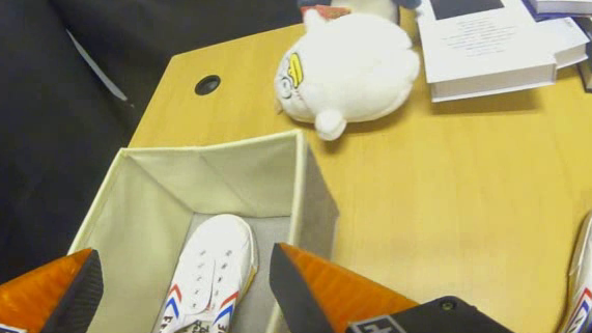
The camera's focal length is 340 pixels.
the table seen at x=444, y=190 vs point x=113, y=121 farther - Point x=113, y=121.
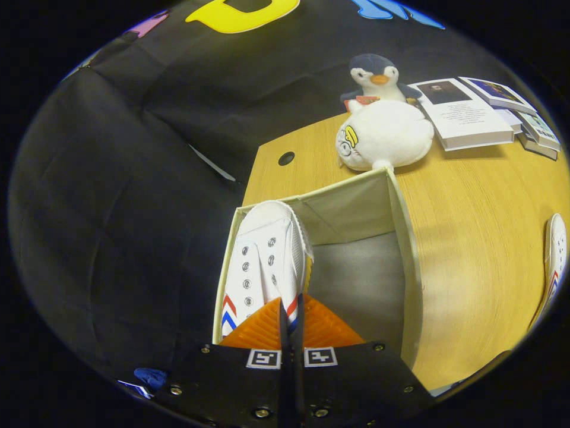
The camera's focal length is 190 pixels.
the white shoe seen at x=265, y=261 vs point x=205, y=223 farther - Point x=205, y=223.
